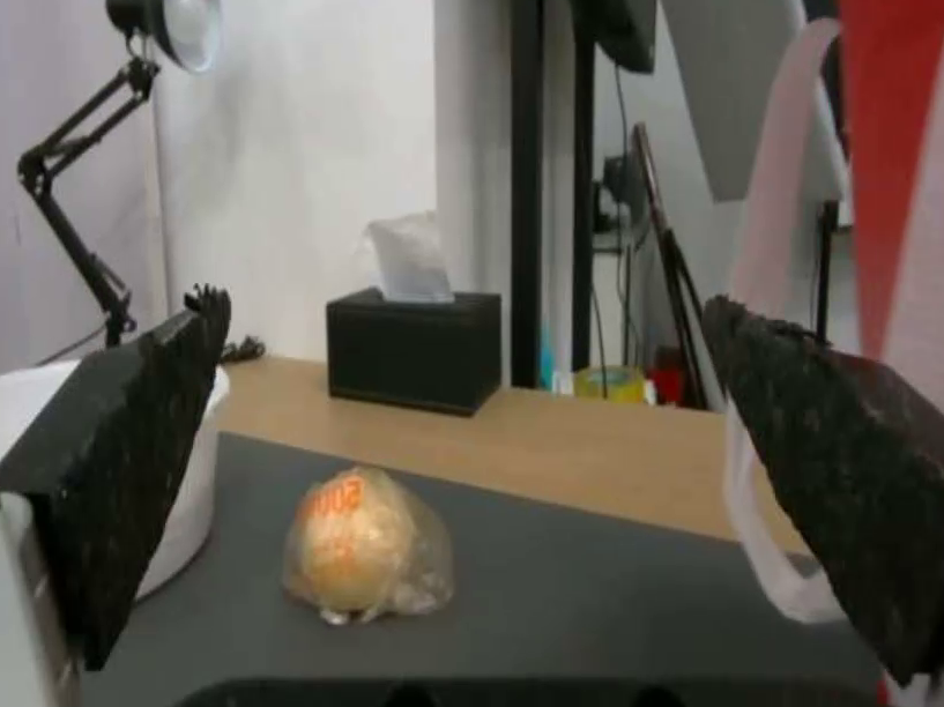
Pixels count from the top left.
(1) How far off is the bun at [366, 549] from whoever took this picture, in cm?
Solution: 35.5
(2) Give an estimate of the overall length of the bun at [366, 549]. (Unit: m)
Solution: 0.111
